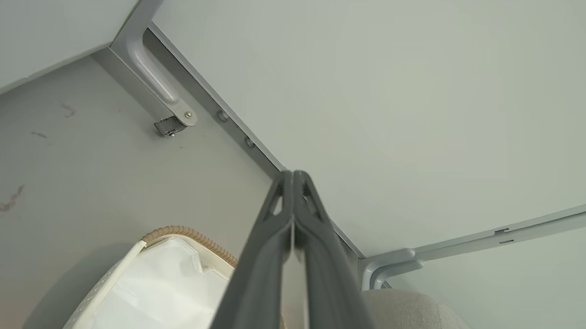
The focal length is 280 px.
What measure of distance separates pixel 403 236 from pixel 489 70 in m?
0.517

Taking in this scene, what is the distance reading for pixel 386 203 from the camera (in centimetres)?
78.2

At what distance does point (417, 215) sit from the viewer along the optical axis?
78.7 cm

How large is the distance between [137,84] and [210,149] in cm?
21.5

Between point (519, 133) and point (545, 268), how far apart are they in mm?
512

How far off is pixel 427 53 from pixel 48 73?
683 mm

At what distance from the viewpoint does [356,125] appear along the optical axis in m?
0.649

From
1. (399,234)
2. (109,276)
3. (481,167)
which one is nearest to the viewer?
(109,276)

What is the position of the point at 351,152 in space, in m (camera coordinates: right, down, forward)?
(0.145, -0.030, 0.700)

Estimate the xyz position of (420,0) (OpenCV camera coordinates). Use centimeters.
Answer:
(21.6, -27.7, 47.1)

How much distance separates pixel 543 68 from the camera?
494 millimetres

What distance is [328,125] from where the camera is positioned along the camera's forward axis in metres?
0.664

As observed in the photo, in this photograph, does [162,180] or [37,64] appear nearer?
[37,64]

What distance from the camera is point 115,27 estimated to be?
44.7 cm

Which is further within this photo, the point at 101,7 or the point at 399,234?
the point at 399,234

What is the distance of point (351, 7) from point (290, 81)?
0.611ft

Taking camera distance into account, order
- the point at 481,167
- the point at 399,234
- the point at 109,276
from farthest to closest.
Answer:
the point at 399,234, the point at 481,167, the point at 109,276

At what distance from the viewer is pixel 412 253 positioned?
87.5cm

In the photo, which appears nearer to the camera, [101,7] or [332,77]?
[101,7]

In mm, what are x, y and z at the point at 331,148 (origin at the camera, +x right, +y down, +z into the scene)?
(97, -40, 702)

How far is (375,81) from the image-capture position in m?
0.577

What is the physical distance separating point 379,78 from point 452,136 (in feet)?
0.696

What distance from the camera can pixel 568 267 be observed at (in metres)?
0.783
